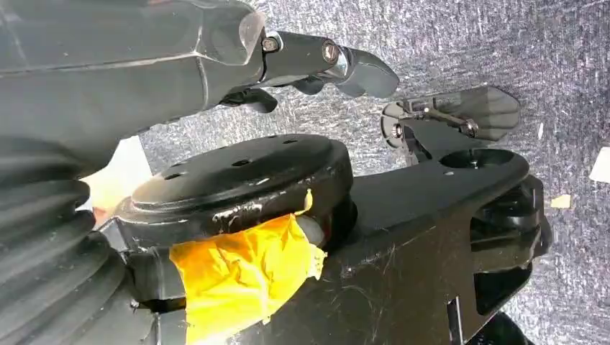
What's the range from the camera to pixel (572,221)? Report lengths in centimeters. 37.3
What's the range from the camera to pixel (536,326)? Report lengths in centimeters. 44.1
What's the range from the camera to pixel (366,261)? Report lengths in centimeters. 10.5
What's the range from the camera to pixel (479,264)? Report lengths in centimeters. 13.7
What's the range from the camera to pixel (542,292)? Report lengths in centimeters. 42.1
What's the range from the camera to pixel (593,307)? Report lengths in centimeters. 39.4
